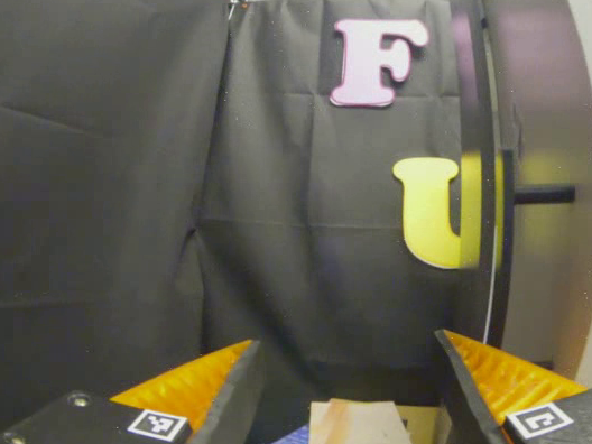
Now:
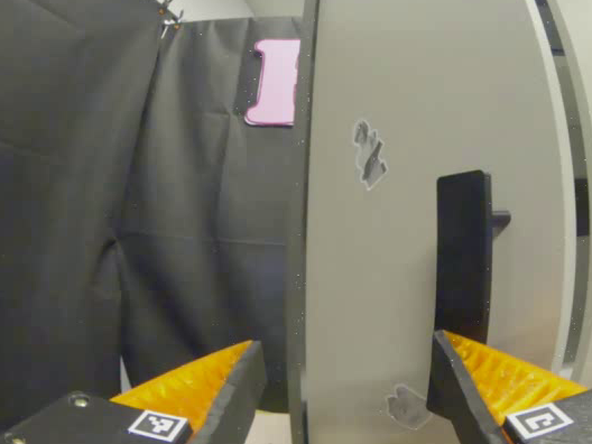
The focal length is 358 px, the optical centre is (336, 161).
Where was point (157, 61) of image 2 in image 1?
[229, 40]
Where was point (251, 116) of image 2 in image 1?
[337, 96]
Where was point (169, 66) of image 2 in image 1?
[243, 46]
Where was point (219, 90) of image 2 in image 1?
[300, 70]
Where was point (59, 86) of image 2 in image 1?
[132, 65]
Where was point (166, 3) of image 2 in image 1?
out of view
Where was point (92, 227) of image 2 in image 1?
[170, 215]
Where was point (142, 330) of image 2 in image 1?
[227, 326]
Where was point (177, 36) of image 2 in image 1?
[247, 15]
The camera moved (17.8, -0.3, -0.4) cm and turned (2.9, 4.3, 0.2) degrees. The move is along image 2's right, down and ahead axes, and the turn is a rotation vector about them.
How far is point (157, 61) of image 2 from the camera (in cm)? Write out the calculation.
Same point in image 1: (229, 40)
Lens distortion: too large to triangulate
Depth ~ 109.3 cm
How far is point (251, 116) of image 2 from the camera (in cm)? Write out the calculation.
Same point in image 1: (337, 96)
Lens distortion: too large to triangulate
Depth ~ 101.0 cm
